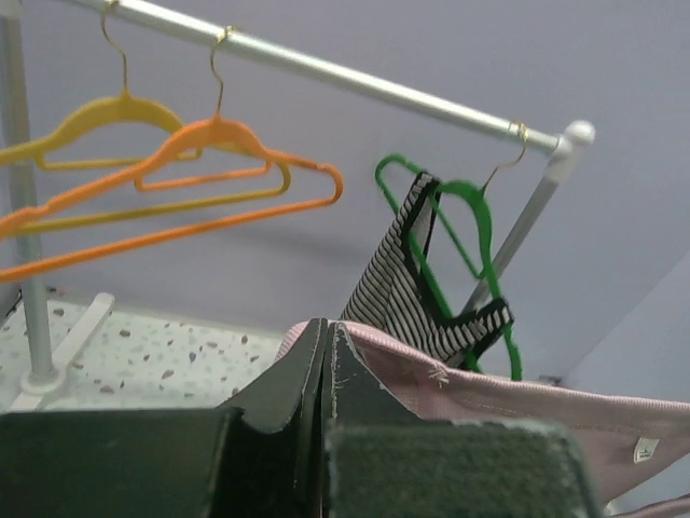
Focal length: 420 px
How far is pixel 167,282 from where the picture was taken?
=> 0.768 meters
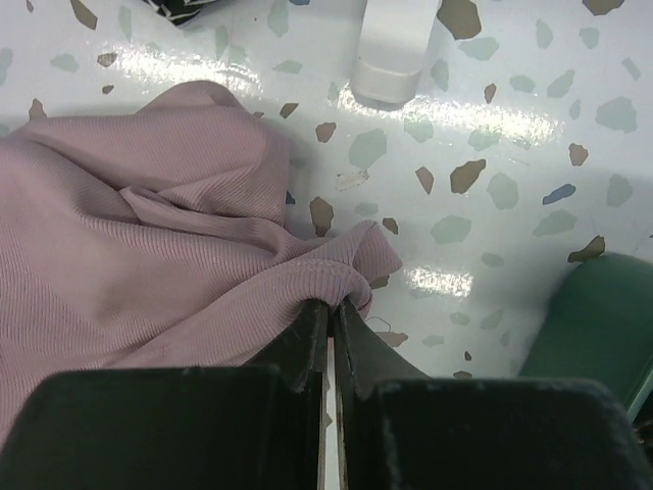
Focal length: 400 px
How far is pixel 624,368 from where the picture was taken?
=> 0.137 meters
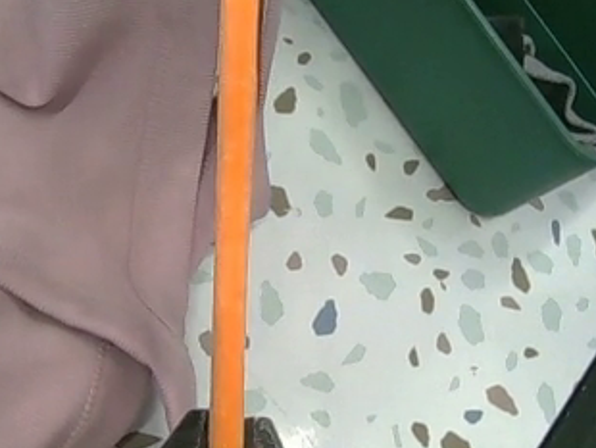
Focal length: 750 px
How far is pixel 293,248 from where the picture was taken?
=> 0.353 meters
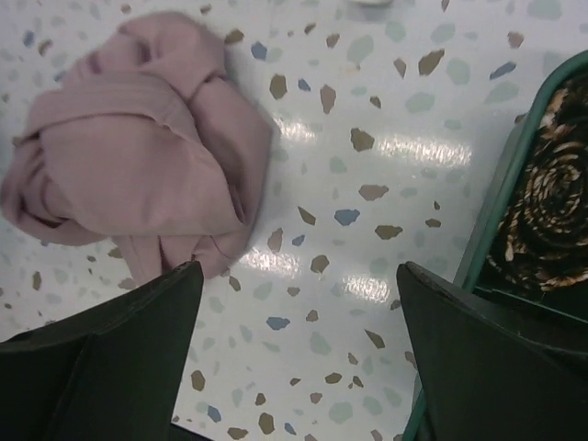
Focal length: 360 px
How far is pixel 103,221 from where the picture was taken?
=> 0.233 meters
